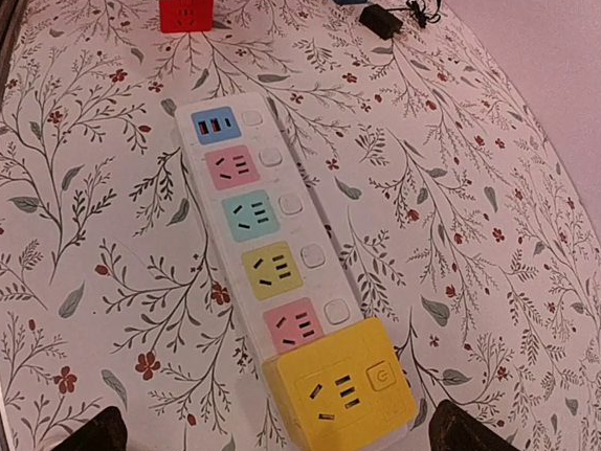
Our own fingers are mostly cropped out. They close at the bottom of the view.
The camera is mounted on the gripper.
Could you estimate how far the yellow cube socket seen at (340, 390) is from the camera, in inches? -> 6.2 inches.
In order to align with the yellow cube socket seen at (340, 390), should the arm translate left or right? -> Right.
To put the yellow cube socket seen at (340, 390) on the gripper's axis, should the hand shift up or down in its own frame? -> Down.
